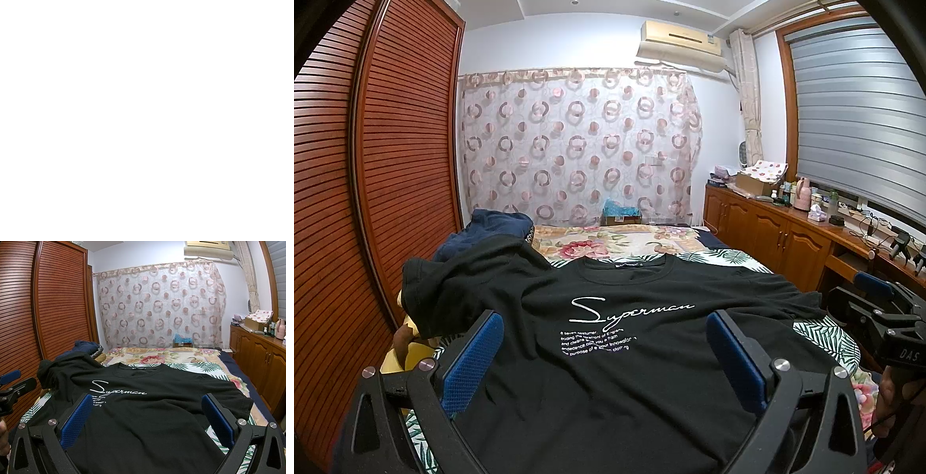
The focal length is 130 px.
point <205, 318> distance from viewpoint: 6 ft.
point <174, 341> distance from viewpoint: 7 ft.
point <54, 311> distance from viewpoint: 3 ft.
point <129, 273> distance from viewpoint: 7 ft.
